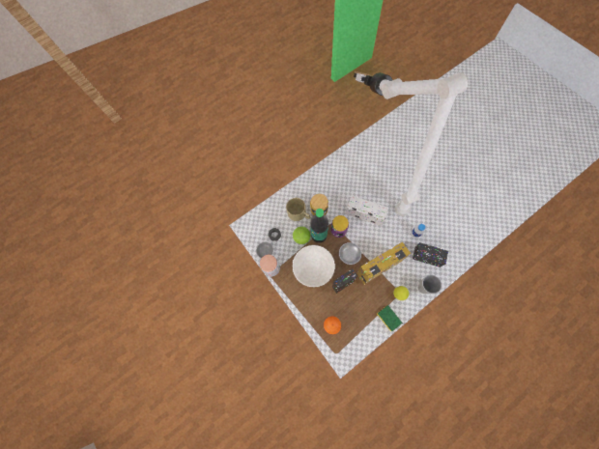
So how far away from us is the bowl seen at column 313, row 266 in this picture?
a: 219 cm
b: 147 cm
b: 147 cm
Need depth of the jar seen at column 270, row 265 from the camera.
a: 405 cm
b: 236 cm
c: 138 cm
c: 138 cm
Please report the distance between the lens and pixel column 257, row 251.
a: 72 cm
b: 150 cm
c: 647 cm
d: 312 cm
b: 150 cm
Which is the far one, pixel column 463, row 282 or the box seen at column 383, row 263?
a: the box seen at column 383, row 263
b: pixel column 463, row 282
b: pixel column 463, row 282
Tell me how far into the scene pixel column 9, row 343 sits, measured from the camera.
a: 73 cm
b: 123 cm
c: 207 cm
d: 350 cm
c: 207 cm
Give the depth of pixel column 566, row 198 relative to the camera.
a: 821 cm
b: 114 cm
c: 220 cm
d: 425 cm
c: 220 cm
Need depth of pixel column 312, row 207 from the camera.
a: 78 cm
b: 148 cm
b: 148 cm
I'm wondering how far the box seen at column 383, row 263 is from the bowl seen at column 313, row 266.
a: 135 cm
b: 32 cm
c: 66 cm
b: 32 cm
